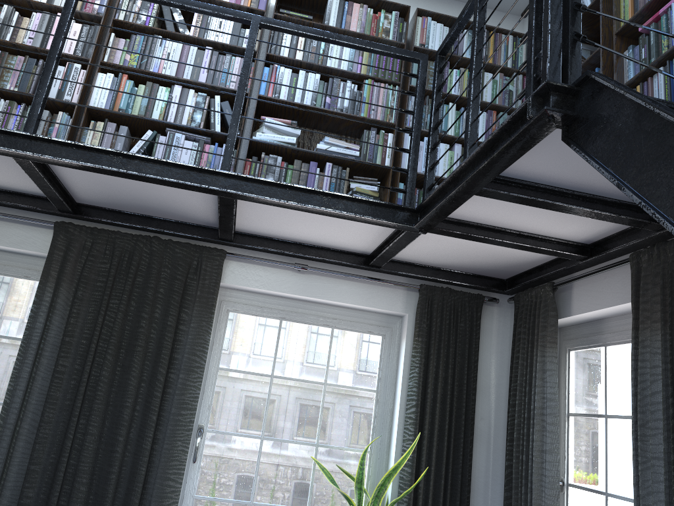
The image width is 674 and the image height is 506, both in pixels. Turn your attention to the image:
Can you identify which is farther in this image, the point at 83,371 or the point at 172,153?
the point at 172,153

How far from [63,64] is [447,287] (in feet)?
8.54

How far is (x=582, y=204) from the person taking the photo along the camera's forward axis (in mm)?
2249

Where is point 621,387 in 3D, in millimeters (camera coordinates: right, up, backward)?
(1328, -736, -2727)

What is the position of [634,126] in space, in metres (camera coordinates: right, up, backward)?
(0.68, 0.24, -1.34)

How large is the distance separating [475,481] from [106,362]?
2142 mm

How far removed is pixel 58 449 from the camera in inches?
115

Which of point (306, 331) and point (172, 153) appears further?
point (306, 331)

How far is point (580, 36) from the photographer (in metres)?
1.65

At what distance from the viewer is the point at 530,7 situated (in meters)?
1.84

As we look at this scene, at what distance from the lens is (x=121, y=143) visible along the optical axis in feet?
10.5

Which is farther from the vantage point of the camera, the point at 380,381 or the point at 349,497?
the point at 380,381

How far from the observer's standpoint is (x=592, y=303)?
282cm

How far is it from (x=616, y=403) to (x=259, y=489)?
192cm

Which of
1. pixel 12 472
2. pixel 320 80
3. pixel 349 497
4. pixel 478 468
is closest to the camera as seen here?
pixel 12 472

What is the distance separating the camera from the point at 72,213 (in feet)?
10.6

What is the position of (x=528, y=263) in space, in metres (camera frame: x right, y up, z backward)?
(1.06, -0.19, -3.23)

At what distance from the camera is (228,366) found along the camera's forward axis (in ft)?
11.1

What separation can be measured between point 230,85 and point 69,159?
4.08ft

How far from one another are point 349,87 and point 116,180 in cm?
151

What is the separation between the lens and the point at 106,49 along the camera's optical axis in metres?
3.35

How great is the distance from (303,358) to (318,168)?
44.4 inches

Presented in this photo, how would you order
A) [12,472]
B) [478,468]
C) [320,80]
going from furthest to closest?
[320,80]
[478,468]
[12,472]
